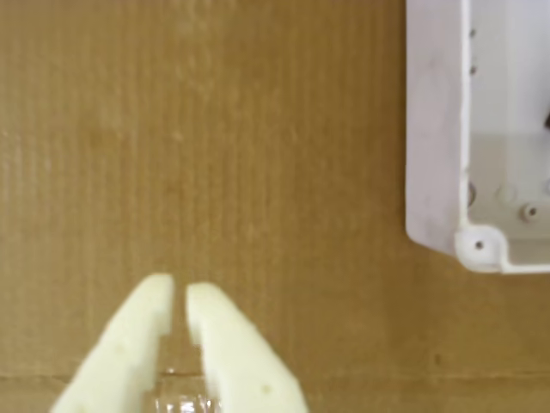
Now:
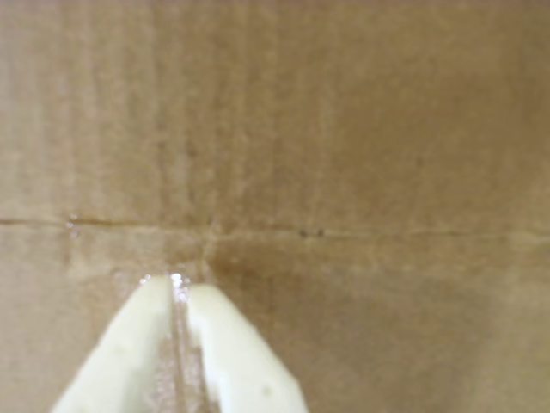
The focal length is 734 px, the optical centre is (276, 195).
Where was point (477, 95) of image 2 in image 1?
[362, 307]
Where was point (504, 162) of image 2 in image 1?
[381, 339]
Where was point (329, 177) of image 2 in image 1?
[294, 348]
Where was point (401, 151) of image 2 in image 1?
[329, 335]
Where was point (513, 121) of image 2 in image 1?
[382, 319]
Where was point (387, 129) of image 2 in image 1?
[321, 324]
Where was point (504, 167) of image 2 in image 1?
[381, 341]
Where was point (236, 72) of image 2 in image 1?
[247, 300]
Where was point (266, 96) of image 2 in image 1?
[262, 310]
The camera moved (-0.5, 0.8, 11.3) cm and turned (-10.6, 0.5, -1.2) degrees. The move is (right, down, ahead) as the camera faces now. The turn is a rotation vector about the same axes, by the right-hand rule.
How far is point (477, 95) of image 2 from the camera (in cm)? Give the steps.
Same point in image 1: (362, 307)
Lens distortion: small
Corrected for the turn = (362, 307) rotated by (10.6, -0.5, 1.2) degrees = (354, 172)
Disparity in x = 354 - 477 = -123 px
Pixels from centre = 354 - 276 = 78 px
Depth = (focal length × move right - pixels from centre × move ahead) / disparity = (734 × (-0.5) - 78 × 11.3) / (-123) = (-367 - 881.4) / (-123) = -1248.4 / (-123) = 10.1 cm
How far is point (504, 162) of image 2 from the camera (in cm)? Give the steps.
Same point in image 1: (381, 339)
Lens distortion: small
Corrected for the turn = (381, 339) rotated by (10.6, -0.5, 1.2) degrees = (371, 203)
Disparity in x = 371 - 504 = -133 px
Pixels from centre = 371 - 276 = 95 px
Depth = (focal length × move right - pixels from centre × move ahead) / disparity = (734 × (-0.5) - 95 × 11.3) / (-133) = (-367 - 1073.5) / (-133) = -1440.5 / (-133) = 10.8 cm
